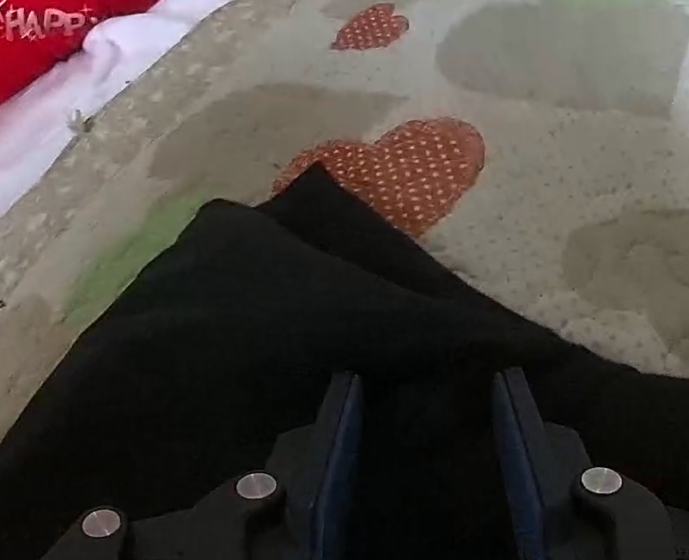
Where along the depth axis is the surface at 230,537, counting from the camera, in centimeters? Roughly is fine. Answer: Looks like 7 cm.
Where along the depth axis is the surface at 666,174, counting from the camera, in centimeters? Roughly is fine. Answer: It's roughly 16 cm from the lens.
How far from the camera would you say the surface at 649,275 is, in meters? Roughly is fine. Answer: 0.14 m, roughly.
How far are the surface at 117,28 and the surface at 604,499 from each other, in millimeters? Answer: About 622 mm apart.
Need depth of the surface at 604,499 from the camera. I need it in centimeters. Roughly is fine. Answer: That's 7 cm.
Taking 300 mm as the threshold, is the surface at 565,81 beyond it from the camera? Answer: No
